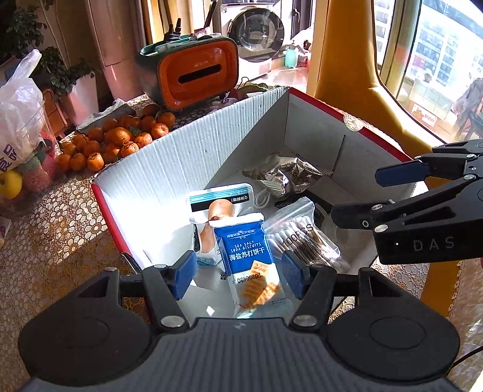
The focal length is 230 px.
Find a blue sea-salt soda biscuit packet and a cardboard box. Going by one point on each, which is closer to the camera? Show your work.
Blue sea-salt soda biscuit packet: at (250, 268), depth ≈ 17.9 cm
Cardboard box: at (141, 192), depth ≈ 22.9 cm
Comparison: 17.9 < 22.9
Answer: blue sea-salt soda biscuit packet
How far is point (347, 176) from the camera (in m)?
0.283
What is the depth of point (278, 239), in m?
0.202
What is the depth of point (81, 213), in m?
0.291
